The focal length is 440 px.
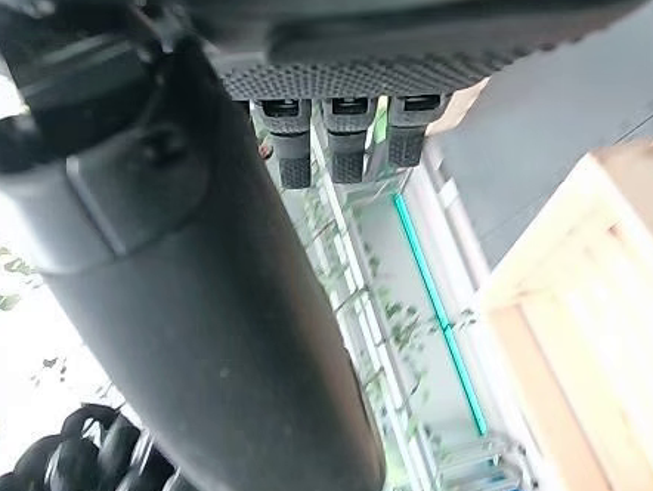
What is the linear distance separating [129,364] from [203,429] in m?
0.02

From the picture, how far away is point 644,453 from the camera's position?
0.64 metres

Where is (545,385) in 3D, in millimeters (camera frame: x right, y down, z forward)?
(319, 204, 691)

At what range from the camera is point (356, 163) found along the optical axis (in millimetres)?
179

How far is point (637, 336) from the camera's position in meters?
0.59

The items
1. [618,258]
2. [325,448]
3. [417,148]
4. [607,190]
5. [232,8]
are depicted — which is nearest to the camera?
[232,8]

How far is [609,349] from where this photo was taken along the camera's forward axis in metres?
0.65

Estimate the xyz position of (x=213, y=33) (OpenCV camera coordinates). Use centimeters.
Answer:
(-1.5, -2.7, 5.6)

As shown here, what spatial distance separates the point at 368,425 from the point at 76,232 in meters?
0.07

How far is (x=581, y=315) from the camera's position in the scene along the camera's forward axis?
2.267 feet

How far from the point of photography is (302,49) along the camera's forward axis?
60 millimetres

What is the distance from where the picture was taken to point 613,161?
398 millimetres

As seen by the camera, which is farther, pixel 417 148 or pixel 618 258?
pixel 618 258

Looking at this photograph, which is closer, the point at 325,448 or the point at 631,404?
the point at 325,448

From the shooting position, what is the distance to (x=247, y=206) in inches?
2.49

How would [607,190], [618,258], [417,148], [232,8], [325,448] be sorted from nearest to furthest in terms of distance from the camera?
[232,8], [325,448], [417,148], [607,190], [618,258]

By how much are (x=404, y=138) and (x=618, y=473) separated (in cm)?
70.4

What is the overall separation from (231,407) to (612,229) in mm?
604

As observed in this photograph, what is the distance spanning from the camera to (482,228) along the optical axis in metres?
0.94

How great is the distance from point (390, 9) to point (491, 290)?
2.150ft

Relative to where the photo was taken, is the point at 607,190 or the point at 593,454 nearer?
the point at 607,190

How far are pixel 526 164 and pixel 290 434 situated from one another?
0.75m

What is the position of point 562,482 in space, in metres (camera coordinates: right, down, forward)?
(0.320, 0.324, 0.649)
